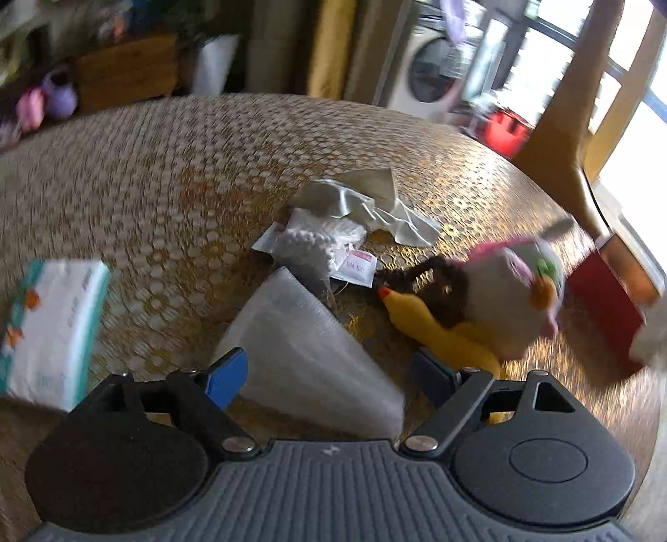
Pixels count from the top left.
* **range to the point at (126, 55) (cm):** 86.8
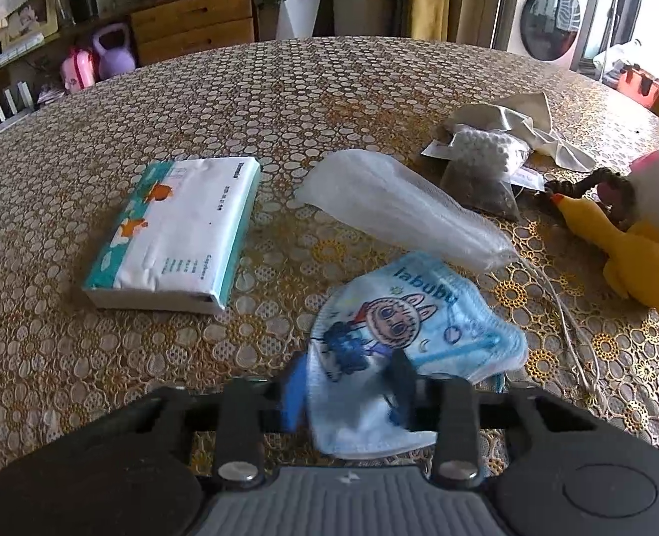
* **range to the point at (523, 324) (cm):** 17.5
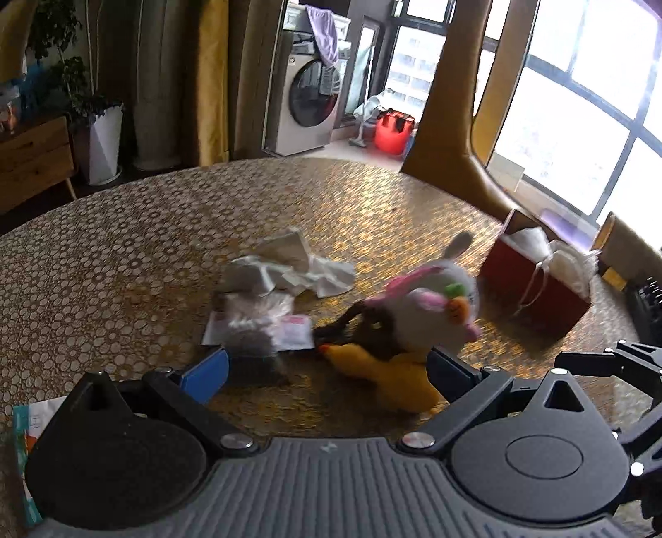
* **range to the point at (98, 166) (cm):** 115.4
